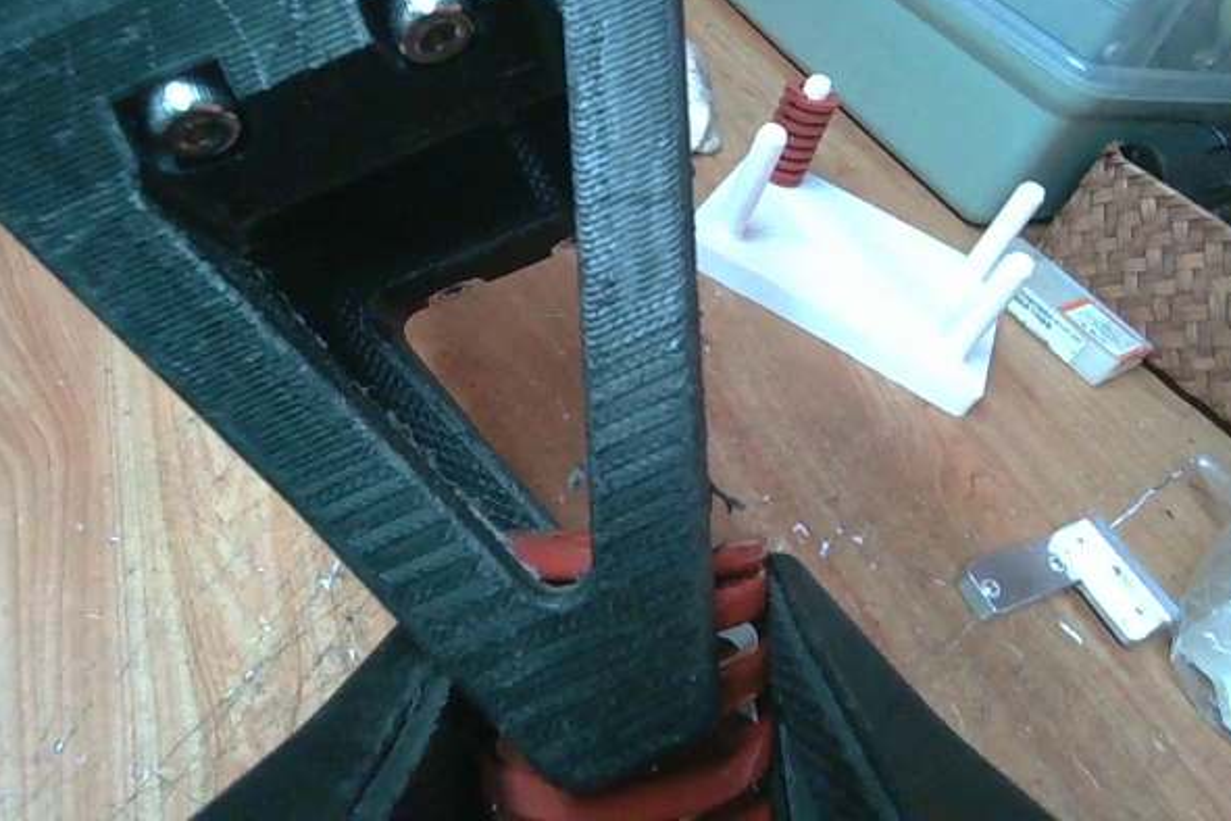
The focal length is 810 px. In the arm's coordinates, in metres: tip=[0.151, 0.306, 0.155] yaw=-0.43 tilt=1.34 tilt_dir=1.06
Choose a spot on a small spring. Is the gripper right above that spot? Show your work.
Small spring: at (802, 128)
Going straight down, the gripper lands: below the image
Error right in the image ≈ 0.122 m
Error up in the image ≈ 0.342 m
Image right, in the arm's axes = (cos(yaw), sin(yaw)) = (cos(-0.43), sin(-0.43)) = (0.909, -0.417)
Image up, in the arm's axes = (-sin(yaw), cos(yaw)) = (0.417, 0.909)
Move = error right × image right + error up × image up = 0.122 × (0.909, -0.417) + 0.342 × (0.417, 0.909) = (0.254, 0.260) m
Goal = tip + move = (0.151, 0.306) + (0.254, 0.260) = (0.405, 0.566) m
Distance to move = √(0.254² + 0.260²) = 0.363 m
Lined up (within 0.02 m)? 0.363 ≥ 0.02, so no
